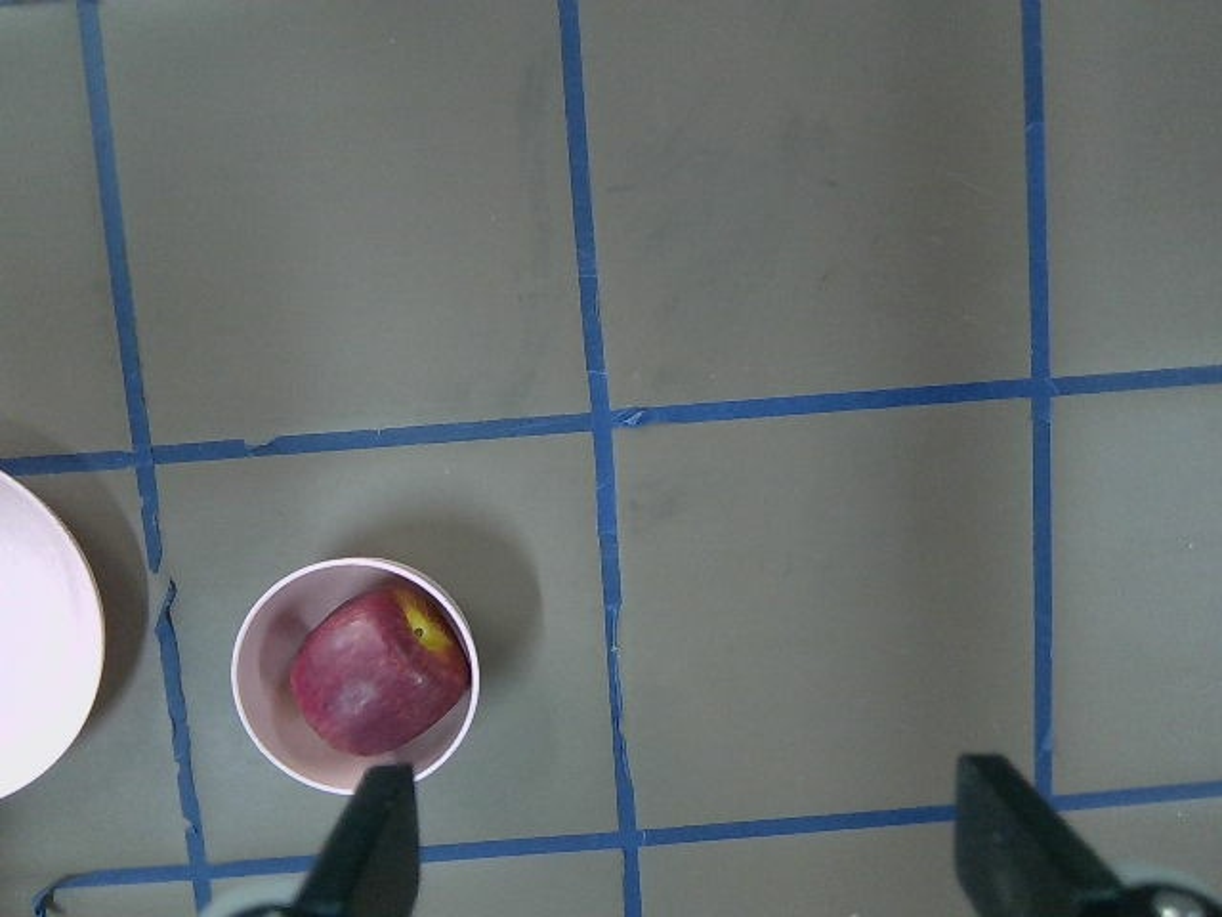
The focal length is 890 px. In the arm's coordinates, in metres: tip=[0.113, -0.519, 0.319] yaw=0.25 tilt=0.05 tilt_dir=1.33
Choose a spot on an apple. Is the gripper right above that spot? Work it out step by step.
Apple: pixel (382, 669)
Going straight down, the gripper lands at: (629, 536)
Offset right in the image ≈ -0.117 m
Offset up in the image ≈ -0.050 m
Image right, in the arm's axes = (cos(yaw), sin(yaw)) = (cos(0.25), sin(0.25)) = (0.969, 0.247)
Image up, in the arm's axes = (-sin(yaw), cos(yaw)) = (-0.247, 0.969)
Move = offset right × image right + offset up × image up = -0.117 × (0.969, 0.247) + (-0.050) × (-0.247, 0.969) = (-0.101, -0.077) m
Target = tip + move = (0.113, -0.519) + (-0.101, -0.077) = (0.012, -0.596) m
Length of the move = √((-0.101)² + (-0.077)²) = 0.127 m
Lined up (within 0.02 m)? 0.127 ≥ 0.02, so no
